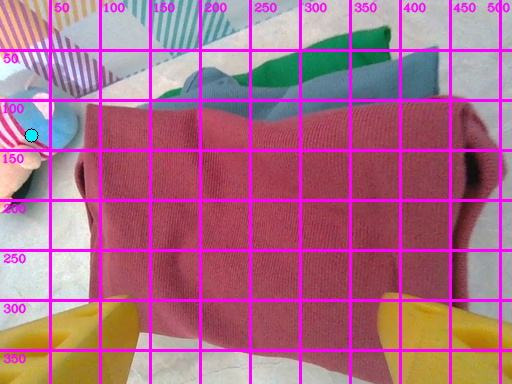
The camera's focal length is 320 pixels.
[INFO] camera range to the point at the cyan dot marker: 36 cm
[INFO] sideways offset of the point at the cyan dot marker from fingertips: 25 cm to the left
